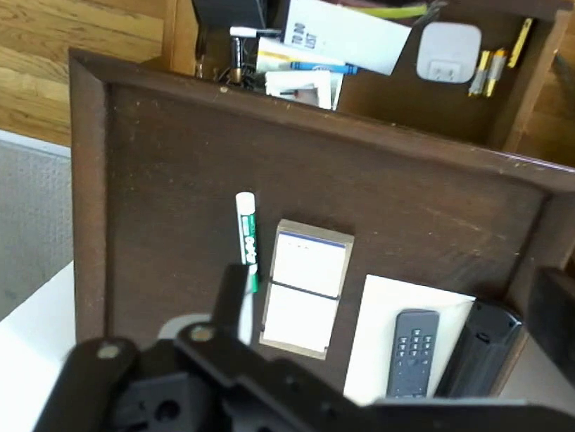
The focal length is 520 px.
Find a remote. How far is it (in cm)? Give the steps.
Location: (416, 321)
Edges: (391, 351), (432, 357)
Size in pixels = sqrt((432 - 391)^2 + (357 - 351)^2) = 41 px
Actual size ≈ 4.4 cm
Distance = focal length * actual size / size in pixels = 520 * 4.4 / 41 = 55.8 cm
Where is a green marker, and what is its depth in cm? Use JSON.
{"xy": [244, 197], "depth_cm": 53.9}
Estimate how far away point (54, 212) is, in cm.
144.6
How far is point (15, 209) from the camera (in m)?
1.475
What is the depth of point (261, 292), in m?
0.588
